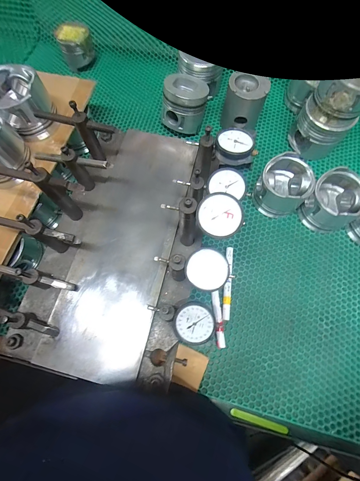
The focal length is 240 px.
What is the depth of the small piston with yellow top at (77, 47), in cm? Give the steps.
Edge pixels: (66, 22), (86, 68)
Physical size across the line of sight ≈ 13.9 cm
Size in the image = √((86 − 66)² + (68 − 22)²) = 50 px
Distance from the camera = focal length × physical size / size in the image = 240 × 13.9 / 50 = 66.7 cm
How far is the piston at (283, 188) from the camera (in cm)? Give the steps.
Edge pixels: (258, 211), (306, 163)
Physical size across the line of sight ≈ 14.7 cm
Size in the image = √((306 − 258)² + (211 − 163)²) = 68 px
Distance from the camera = focal length × physical size / size in the image = 240 × 14.7 / 68 = 51.9 cm
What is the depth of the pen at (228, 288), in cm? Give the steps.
Edge pixels: (231, 247), (225, 321)
Physical size across the line of sight ≈ 15.2 cm
Size in the image = √((231 − 225)² + (321 − 247)²) = 74 px
Distance from the camera = focal length × physical size / size in the image = 240 × 15.2 / 74 = 49.3 cm
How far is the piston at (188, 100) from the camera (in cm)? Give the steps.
Edge pixels: (185, 74), (185, 135)
Physical size across the line of sight ≈ 15.3 cm
Size in the image = 135 − 74 = 61 px
Distance from the camera = focal length × physical size / size in the image = 240 × 15.3 / 61 = 60.2 cm
